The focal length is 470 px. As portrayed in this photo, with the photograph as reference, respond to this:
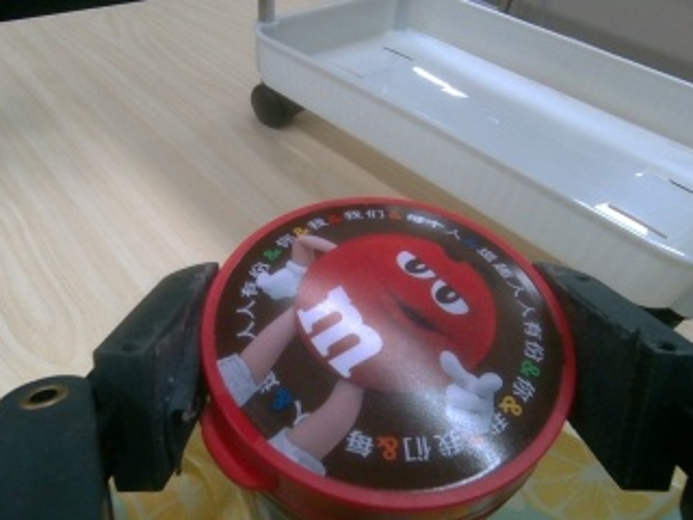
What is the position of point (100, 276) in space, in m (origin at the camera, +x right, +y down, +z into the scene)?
(-0.135, 0.009, 0.253)

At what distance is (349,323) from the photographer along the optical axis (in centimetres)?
8.2

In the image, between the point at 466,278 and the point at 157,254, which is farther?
the point at 157,254

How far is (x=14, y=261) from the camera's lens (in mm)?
254

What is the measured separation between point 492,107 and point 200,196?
228 millimetres

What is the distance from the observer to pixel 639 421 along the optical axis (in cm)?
7.1

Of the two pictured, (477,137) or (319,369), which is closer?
(319,369)

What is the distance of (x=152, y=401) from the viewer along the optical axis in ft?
0.212

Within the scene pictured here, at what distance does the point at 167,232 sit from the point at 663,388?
0.874 ft

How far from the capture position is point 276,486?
70 mm

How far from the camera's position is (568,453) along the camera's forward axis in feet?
0.640

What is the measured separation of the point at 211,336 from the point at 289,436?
0.072ft

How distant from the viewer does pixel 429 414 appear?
73 millimetres

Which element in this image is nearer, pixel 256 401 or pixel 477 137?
pixel 256 401

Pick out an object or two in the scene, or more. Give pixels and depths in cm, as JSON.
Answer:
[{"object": "red candy tin", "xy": [390, 358], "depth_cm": 7.9}]

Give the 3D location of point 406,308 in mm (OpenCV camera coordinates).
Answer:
(11, 9, 85)

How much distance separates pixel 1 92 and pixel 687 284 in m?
0.482

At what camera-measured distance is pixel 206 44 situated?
47.4cm
